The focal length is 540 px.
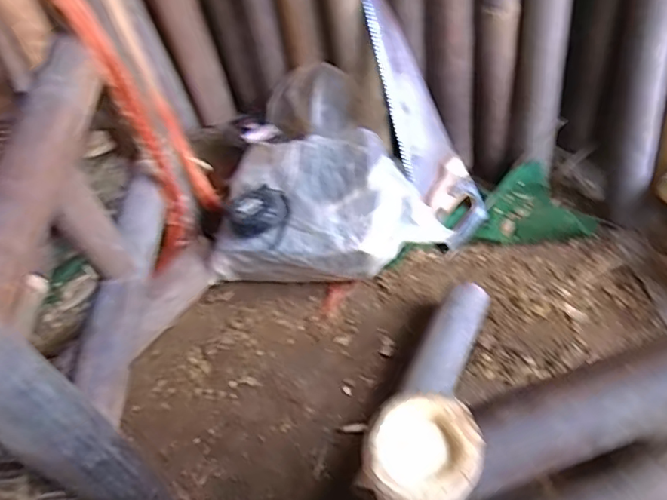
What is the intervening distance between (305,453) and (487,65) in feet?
2.395

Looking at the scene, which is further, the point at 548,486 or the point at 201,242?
the point at 201,242

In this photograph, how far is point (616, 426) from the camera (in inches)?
14.24

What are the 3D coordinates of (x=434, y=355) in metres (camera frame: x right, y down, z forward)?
(0.158, 0.161, 0.825)

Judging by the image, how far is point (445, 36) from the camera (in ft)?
3.166

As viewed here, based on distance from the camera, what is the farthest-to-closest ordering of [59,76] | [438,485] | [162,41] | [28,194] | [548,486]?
[162,41] → [59,76] → [28,194] → [548,486] → [438,485]

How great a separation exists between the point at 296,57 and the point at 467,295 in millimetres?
598

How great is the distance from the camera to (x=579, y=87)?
103.9 cm

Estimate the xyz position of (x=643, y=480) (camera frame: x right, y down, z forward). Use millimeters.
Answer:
(267, 200, 436)

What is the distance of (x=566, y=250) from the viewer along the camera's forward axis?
0.976 meters

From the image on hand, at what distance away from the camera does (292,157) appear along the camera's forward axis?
0.999 meters

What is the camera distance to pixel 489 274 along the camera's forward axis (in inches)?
38.90

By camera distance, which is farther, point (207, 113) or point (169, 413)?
point (207, 113)

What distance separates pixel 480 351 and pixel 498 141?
422mm

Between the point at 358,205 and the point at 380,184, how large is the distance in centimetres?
5.7

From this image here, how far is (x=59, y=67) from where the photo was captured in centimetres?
65.2

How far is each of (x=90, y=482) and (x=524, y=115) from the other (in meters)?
0.858

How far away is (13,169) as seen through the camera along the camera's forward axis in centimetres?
55.4

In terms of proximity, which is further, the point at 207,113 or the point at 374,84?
the point at 207,113

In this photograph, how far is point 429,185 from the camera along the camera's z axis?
98.9cm

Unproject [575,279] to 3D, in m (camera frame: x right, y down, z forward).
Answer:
(0.447, 0.056, 0.946)

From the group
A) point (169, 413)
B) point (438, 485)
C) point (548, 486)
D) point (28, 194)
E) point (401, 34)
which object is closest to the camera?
point (438, 485)

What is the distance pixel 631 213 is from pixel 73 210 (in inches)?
34.96
